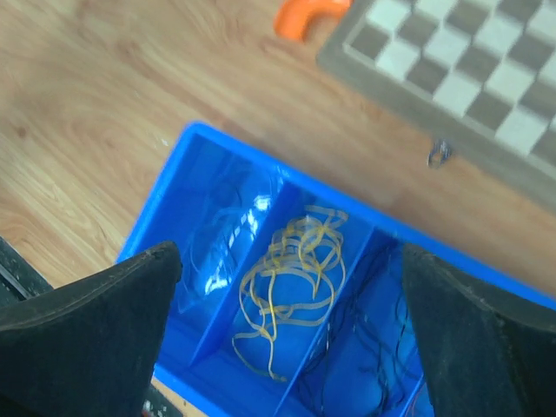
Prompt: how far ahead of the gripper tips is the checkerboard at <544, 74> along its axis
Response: The checkerboard at <544, 74> is 20.1 cm ahead.

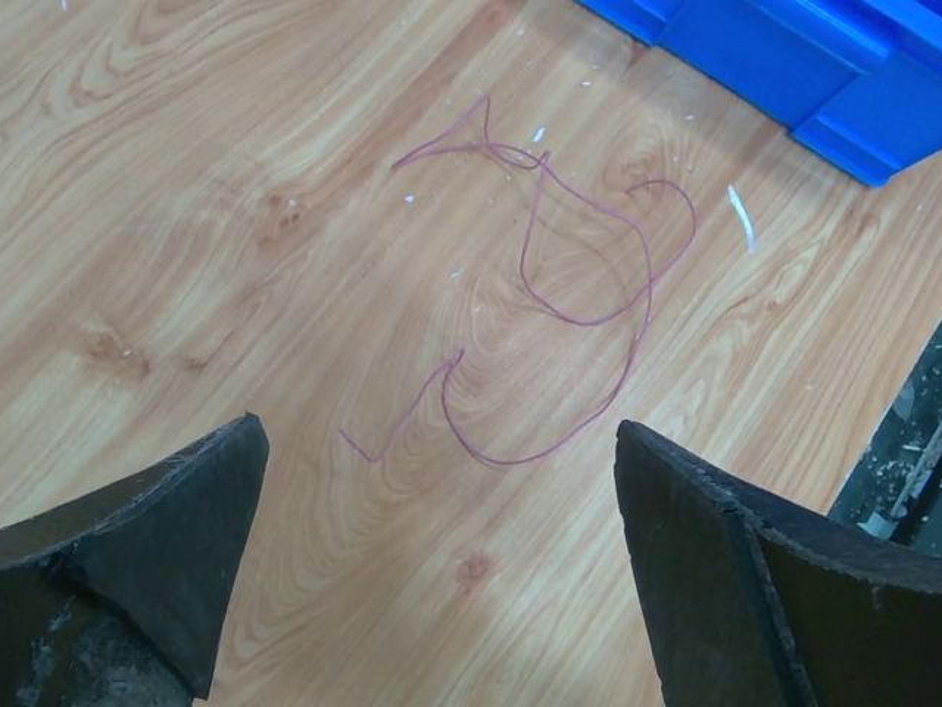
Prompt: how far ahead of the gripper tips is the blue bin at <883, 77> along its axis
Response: The blue bin at <883, 77> is 17.9 cm ahead.

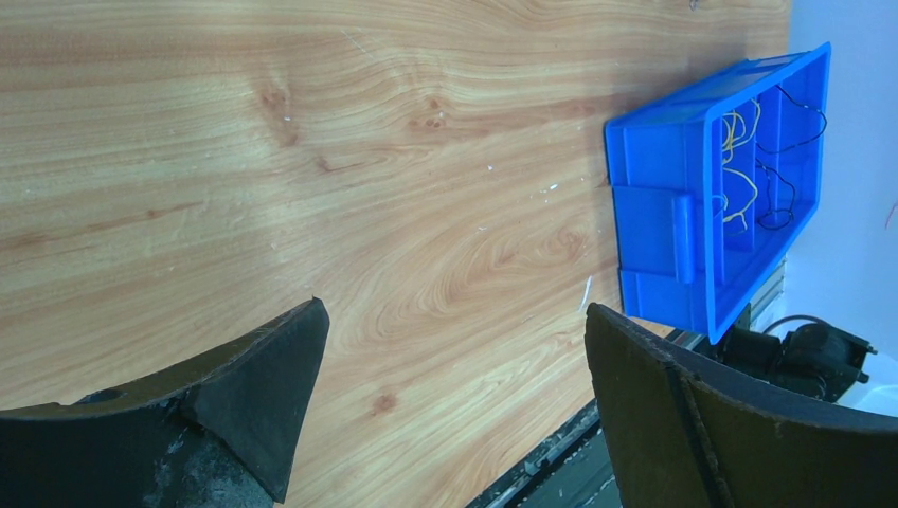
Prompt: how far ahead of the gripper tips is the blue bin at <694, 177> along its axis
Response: The blue bin at <694, 177> is 18.2 cm ahead.

